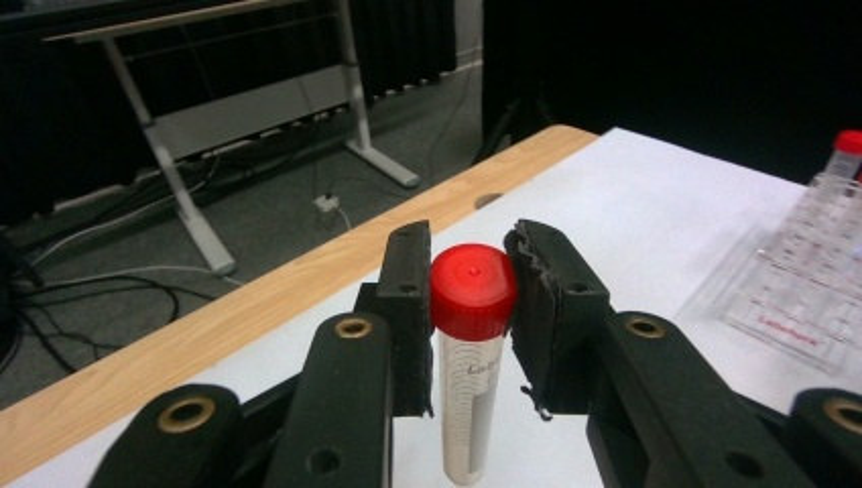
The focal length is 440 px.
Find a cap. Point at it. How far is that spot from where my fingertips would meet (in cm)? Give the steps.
Where the fingertips would meet: at (468, 274), depth ~ 11.4 cm
Cap: at (474, 289), depth ~ 9.2 cm
Forward = object depth - fingertip depth = 9.2 - 11.4 = -2.2 cm
Right of the fingertips ~ -0.1 cm
Down from the fingertips ~ 0.2 cm
Straight-line distance = sqrt(forward**2 + right**2 + down**2) = sqrt((-2.2)**2 + (-0.1)**2 + 0.2**2) = 2.2 cm
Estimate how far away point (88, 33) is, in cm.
108.4
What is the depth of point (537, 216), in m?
0.490
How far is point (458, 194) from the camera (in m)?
0.567
